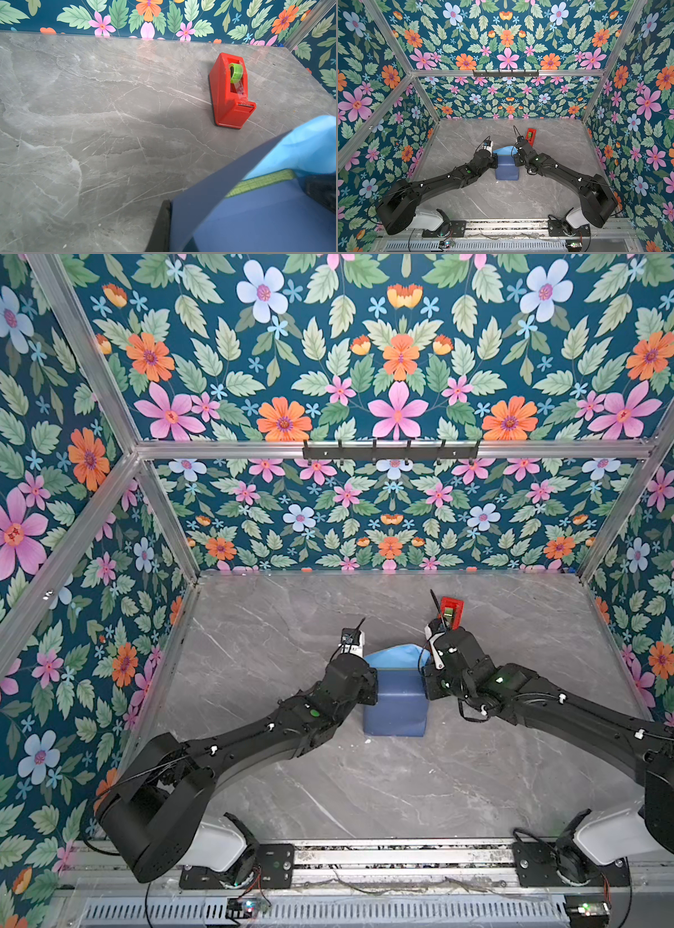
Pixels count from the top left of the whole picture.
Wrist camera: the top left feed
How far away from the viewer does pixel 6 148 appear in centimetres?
21.5

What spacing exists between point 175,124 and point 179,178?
10.0 centimetres

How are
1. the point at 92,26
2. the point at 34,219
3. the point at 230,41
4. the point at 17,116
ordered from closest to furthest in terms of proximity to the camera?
the point at 34,219 < the point at 17,116 < the point at 92,26 < the point at 230,41

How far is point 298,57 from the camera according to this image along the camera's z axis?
57.3cm

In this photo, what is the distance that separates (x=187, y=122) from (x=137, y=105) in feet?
0.353

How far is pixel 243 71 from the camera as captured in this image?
288mm

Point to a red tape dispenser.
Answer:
[230,91]

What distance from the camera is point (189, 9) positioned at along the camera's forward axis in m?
0.410

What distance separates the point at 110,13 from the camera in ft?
1.236

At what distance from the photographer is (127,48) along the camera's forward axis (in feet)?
1.239

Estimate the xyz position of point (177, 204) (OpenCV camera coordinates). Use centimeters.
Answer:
(0.6, 4.4, 8.4)

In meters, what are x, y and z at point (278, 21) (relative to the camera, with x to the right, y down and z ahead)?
(0.408, -0.358, 0.505)

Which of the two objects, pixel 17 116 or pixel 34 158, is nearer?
pixel 34 158

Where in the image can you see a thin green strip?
[260, 182]

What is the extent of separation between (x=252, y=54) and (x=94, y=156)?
1.839 ft

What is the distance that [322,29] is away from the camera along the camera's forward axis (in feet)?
1.644

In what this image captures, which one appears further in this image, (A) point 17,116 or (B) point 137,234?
(A) point 17,116

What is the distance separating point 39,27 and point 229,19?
543 millimetres

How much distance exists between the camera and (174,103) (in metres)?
0.311
